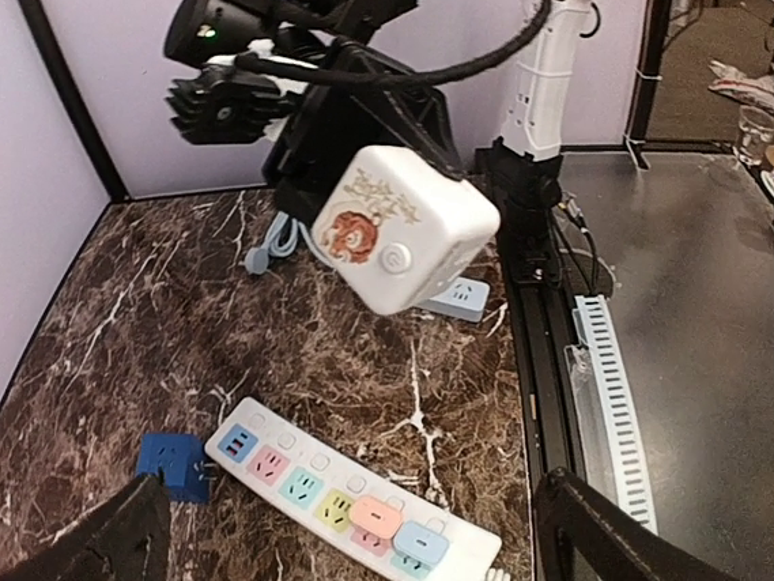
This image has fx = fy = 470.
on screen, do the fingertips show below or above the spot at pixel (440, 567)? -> In the image, the fingertips are above the spot at pixel (440, 567).
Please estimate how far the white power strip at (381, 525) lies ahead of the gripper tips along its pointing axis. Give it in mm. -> 151 millimetres or so.
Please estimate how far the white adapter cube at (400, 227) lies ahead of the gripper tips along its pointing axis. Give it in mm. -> 111 millimetres or so.
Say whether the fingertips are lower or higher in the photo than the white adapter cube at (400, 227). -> In the photo, the fingertips appear lower than the white adapter cube at (400, 227).
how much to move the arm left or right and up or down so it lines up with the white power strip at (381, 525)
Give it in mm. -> 24 millimetres right and 243 millimetres down should do it.
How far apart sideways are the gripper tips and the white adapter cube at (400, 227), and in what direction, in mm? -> I'd say 18 millimetres right.
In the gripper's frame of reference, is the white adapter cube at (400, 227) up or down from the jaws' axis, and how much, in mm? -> 22 millimetres up.
